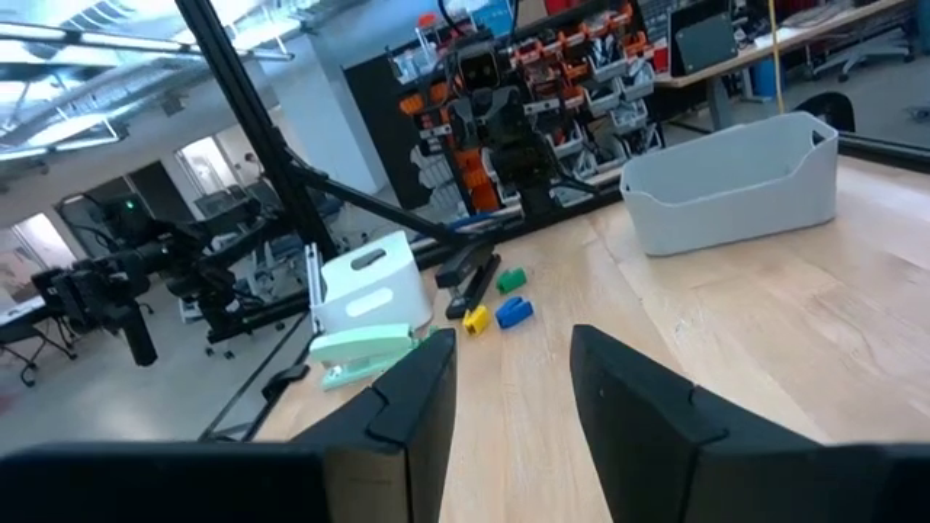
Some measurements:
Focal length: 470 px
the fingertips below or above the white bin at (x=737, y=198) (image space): below
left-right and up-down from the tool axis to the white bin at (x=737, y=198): right 0.249 m / down 0.043 m
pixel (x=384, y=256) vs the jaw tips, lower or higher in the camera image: higher
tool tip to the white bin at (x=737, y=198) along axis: 0.350 m
